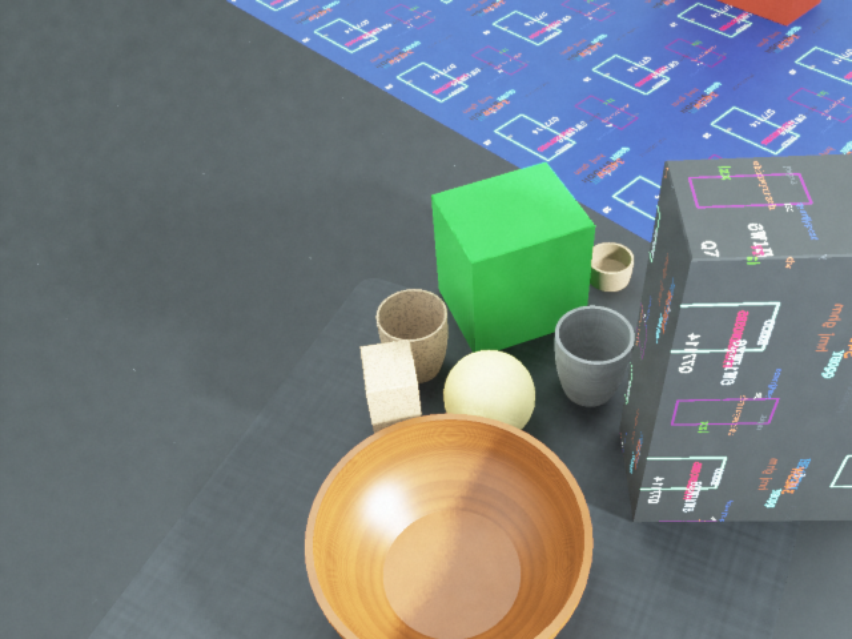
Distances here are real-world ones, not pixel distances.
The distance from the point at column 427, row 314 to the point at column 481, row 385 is 9 cm.
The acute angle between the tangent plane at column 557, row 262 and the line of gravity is 0 degrees.
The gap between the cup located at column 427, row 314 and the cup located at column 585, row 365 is 7 cm.
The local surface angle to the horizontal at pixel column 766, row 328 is 90 degrees.
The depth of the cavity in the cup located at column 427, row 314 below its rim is 5 cm.
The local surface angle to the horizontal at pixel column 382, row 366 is 0 degrees.
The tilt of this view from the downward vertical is 43 degrees.
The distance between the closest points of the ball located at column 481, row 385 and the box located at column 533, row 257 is 3 cm.
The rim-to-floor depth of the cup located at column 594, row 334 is 5 cm.
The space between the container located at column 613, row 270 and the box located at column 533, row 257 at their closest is 2 cm.
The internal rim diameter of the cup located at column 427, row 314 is 4 cm.
